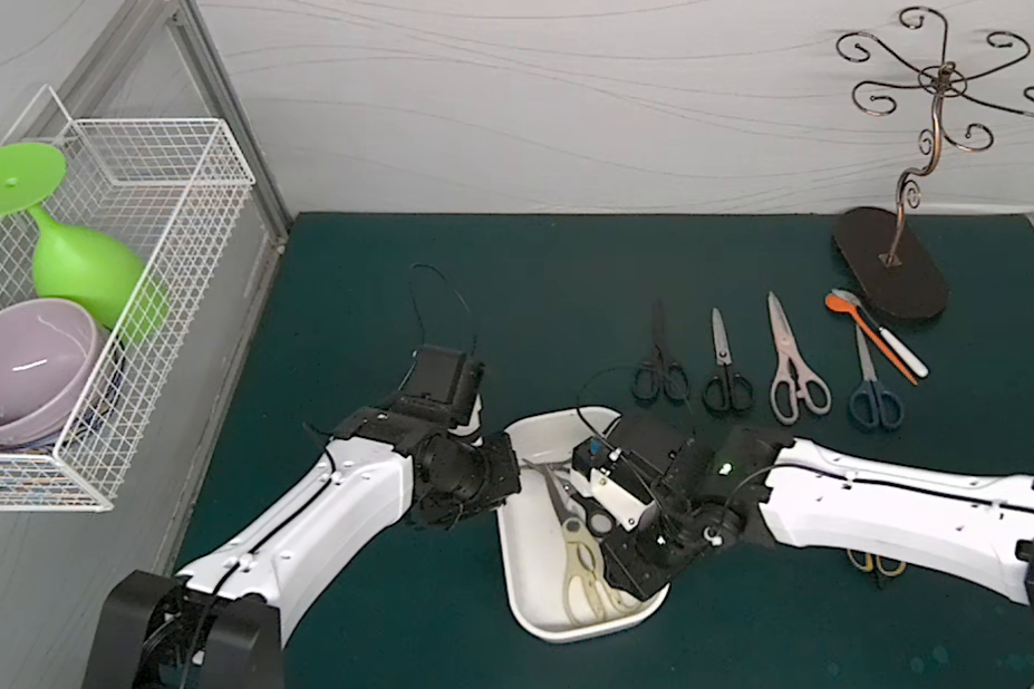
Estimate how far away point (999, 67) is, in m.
0.947
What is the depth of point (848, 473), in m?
0.559
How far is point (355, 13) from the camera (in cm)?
100.5
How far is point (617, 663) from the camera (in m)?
0.839
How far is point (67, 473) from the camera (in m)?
0.558
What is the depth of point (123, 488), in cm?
61.7
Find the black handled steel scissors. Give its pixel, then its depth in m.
(730, 390), 1.038 m
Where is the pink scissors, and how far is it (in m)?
(798, 387), 1.043 m
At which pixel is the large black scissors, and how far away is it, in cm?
(665, 376), 106.0 cm
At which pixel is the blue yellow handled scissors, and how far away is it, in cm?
(872, 404), 102.6 cm
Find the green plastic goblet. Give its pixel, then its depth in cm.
(68, 263), 65.0 cm
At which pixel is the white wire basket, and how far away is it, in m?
(30, 343), 0.624 m
